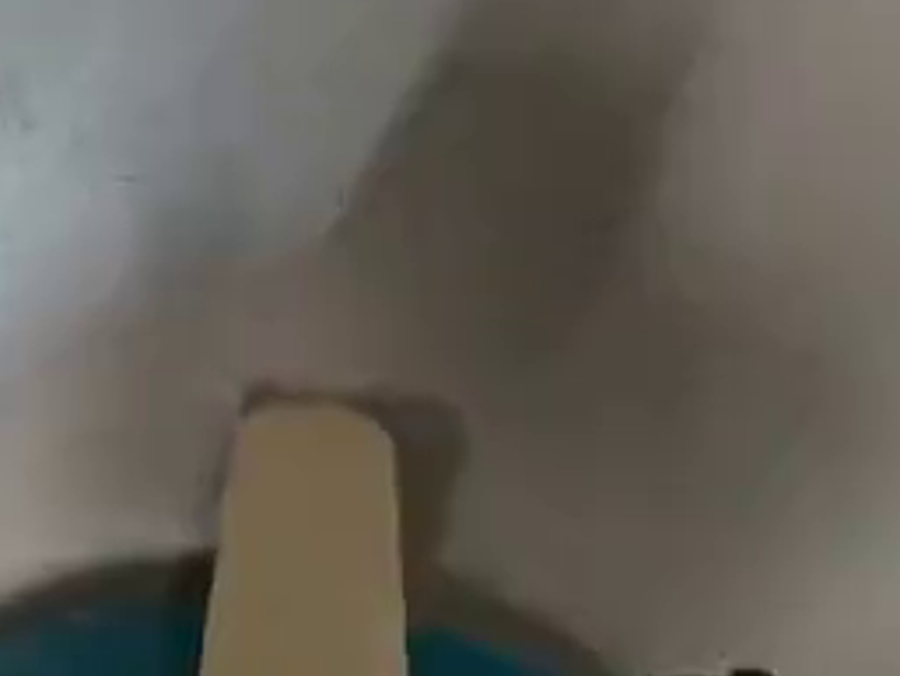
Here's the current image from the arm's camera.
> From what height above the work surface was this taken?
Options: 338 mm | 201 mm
201 mm
